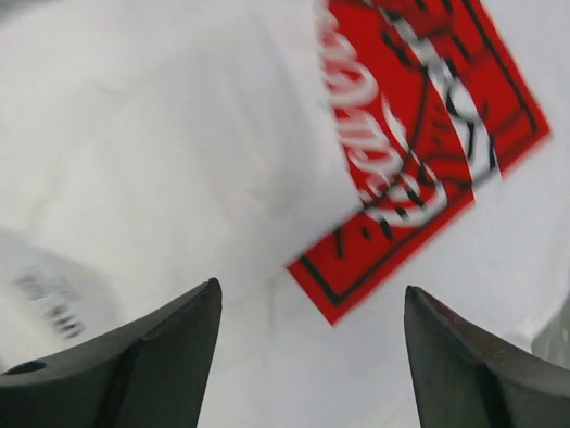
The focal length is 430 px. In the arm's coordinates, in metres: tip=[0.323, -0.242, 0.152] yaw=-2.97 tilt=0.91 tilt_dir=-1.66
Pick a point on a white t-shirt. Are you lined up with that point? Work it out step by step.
White t-shirt: at (169, 145)
Spot straight below the gripper: (254, 266)
Offset right in the image ≈ -0.054 m
Offset up in the image ≈ 0.075 m
Image right, in the arm's axes = (cos(yaw), sin(yaw)) = (cos(-2.97), sin(-2.97)) = (-0.985, -0.171)
Image up, in the arm's axes = (-sin(yaw), cos(yaw)) = (0.171, -0.985)
Move = offset right × image right + offset up × image up = -0.054 × (-0.985, -0.171) + 0.075 × (0.171, -0.985) = (0.066, -0.065) m
Goal = tip + move = (0.323, -0.242) + (0.066, -0.065) = (0.389, -0.307) m
Distance to move = √(0.066² + (-0.065)²) = 0.093 m
Lined up (within 0.02 m)? 0.093 ≥ 0.02, so no
